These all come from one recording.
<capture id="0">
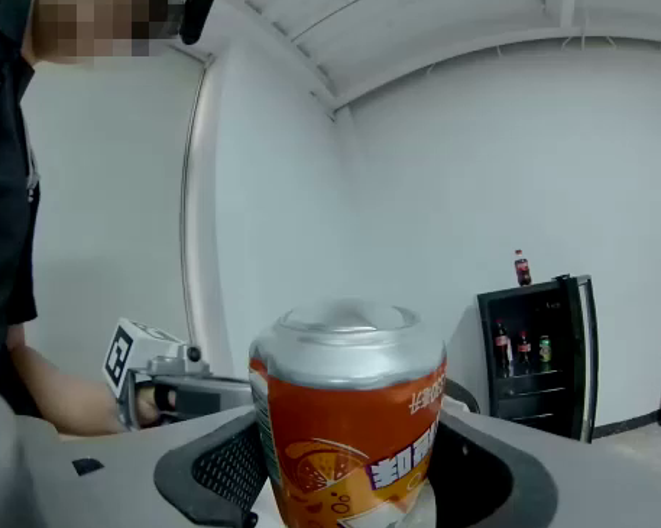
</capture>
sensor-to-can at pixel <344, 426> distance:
52 mm.
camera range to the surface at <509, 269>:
1010 mm.
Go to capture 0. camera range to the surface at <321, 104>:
1599 mm.
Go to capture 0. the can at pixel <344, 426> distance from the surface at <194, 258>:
801 mm.
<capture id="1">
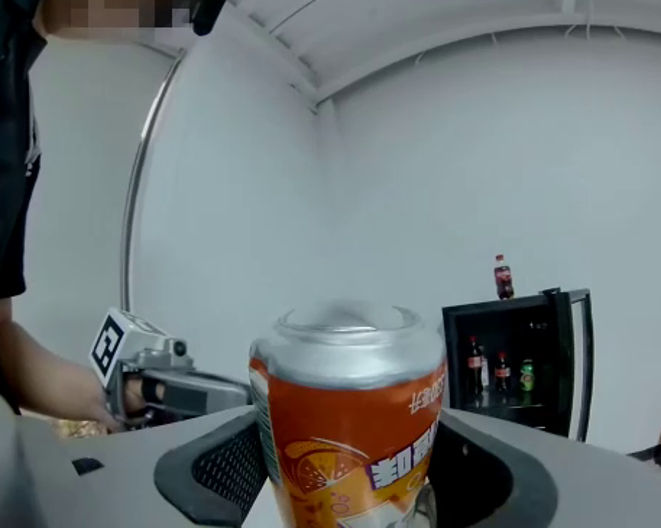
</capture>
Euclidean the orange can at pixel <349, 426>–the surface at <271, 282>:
908 mm.
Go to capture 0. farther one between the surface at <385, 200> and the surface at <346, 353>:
The surface at <385, 200>.
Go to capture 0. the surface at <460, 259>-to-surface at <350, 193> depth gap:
387 mm.
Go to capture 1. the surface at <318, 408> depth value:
54 mm.
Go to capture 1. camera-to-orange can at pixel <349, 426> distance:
53 mm.
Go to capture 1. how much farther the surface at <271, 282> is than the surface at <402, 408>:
867 mm.
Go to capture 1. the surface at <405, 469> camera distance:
57 mm.
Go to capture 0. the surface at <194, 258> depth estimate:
695 mm.
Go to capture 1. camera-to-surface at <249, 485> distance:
67 mm.
